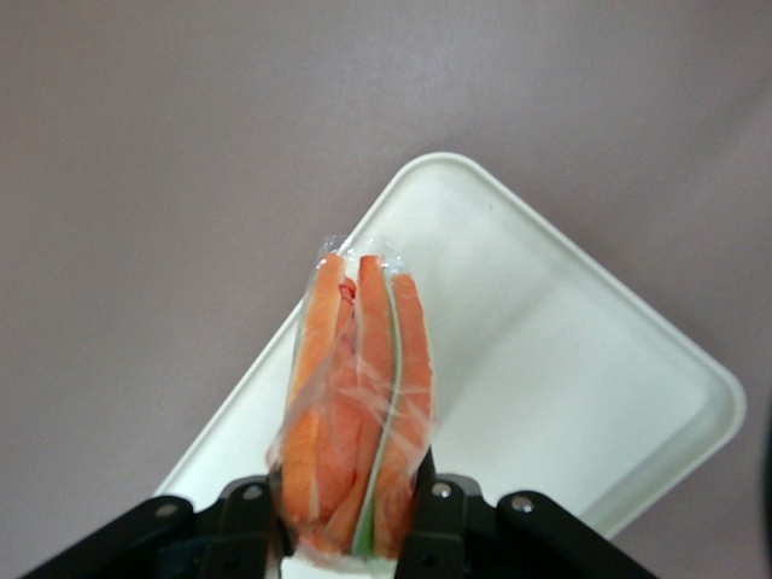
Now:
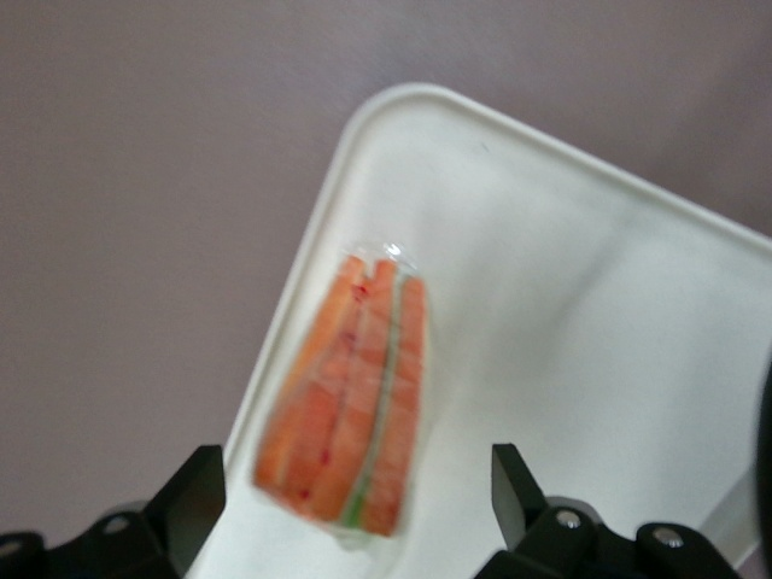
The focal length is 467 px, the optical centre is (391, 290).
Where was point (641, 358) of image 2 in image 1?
[565, 384]
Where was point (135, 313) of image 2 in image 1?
[197, 262]
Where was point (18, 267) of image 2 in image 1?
[113, 205]
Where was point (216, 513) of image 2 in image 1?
on the gripper
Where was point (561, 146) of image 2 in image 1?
[544, 220]
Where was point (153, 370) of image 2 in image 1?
[197, 310]
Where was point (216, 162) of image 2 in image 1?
[293, 166]
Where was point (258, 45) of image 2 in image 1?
[348, 93]
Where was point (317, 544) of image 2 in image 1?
hidden
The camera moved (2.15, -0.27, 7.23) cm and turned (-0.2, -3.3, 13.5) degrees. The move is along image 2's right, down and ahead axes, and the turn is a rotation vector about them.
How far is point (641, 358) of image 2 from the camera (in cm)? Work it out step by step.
Match in image 1: (565, 384)
Lens distortion: small
Without the rotation = (565, 384) rotated by (0.2, 3.3, -13.5) degrees = (614, 337)
Parallax in x = 614 − 641 = -27 px
Pixels from centre = 614 − 391 = 223 px
Depth = (focal length × move right − pixels from centre × move ahead) ÷ parallax = (467 × 2.15 − 223 × 7.23) ÷ (-27) = (1004.05 − 1612.29) ÷ (-27) = -608.24 ÷ (-27) = 22.5 cm
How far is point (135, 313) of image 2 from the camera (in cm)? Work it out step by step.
Match in image 1: (197, 262)
Lens distortion: small
Without the rotation = (197, 262) rotated by (0.2, 3.3, -13.5) degrees = (226, 303)
Parallax in x = 226 − 135 = 91 px
Pixels from centre = 226 − 391 = -165 px
Depth = (focal length × move right − pixels from centre × move ahead) ÷ parallax = (467 × 2.15 − (-165) × 7.23) ÷ 91 = (1004.05 − (-1192.95)) ÷ 91 = 2197 ÷ 91 = 24.1 cm
